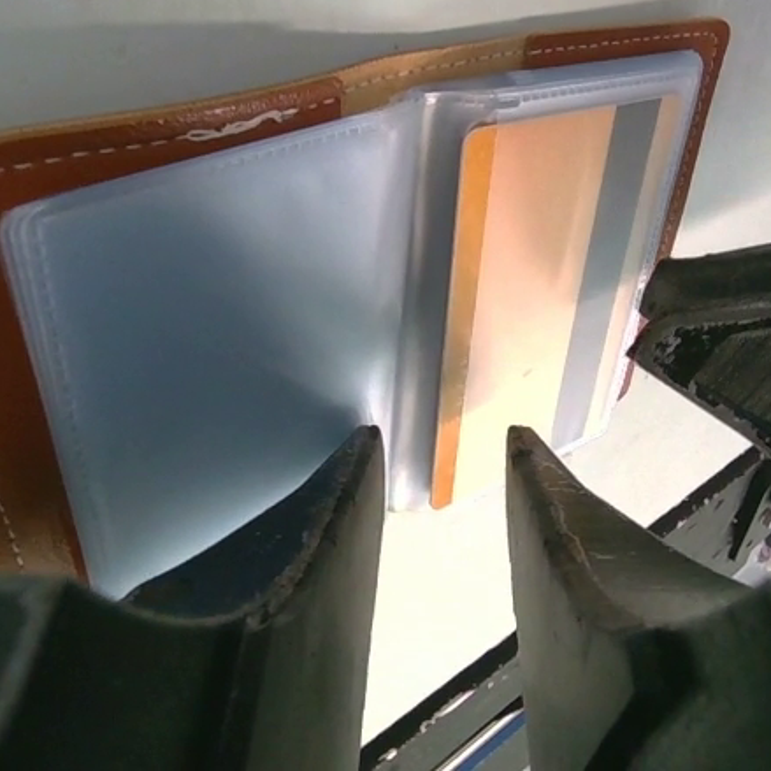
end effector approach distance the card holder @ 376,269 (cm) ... 1
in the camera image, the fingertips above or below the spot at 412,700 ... above
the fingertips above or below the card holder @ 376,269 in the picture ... below
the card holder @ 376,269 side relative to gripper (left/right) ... left
